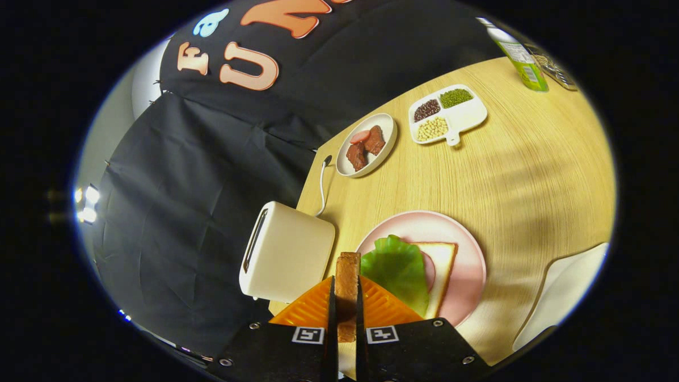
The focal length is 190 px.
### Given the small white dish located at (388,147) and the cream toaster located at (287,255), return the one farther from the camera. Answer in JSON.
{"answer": "small white dish"}

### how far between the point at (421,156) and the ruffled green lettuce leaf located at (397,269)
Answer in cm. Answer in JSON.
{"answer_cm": 22.4}

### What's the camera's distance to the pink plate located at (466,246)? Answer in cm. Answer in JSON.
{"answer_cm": 16.1}

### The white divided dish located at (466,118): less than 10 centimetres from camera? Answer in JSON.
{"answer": false}

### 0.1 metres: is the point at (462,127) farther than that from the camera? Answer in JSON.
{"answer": true}

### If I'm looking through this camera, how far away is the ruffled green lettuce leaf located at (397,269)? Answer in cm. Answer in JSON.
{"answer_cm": 20.1}

